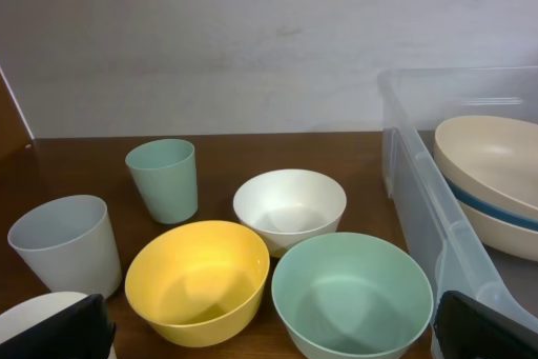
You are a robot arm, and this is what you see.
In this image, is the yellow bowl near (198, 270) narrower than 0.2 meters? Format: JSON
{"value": true}

